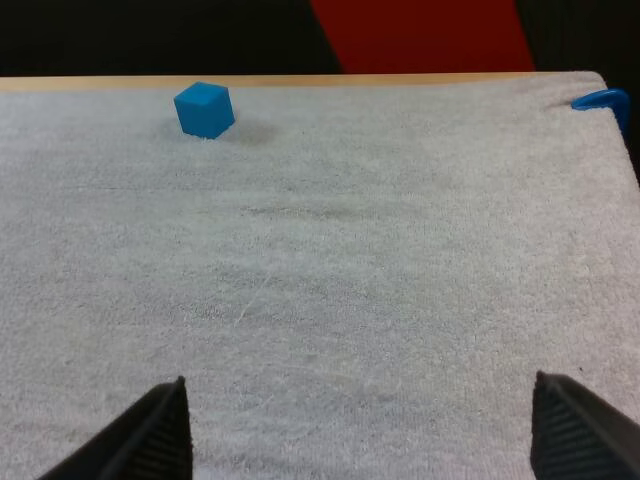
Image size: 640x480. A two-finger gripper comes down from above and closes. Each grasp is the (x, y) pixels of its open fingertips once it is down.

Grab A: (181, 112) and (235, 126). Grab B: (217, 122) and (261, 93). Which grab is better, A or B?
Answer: A

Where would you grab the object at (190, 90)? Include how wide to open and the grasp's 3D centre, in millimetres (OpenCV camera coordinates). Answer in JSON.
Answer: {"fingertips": [[196, 138], [238, 106]], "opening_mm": 70, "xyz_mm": [-114, -133, 635]}

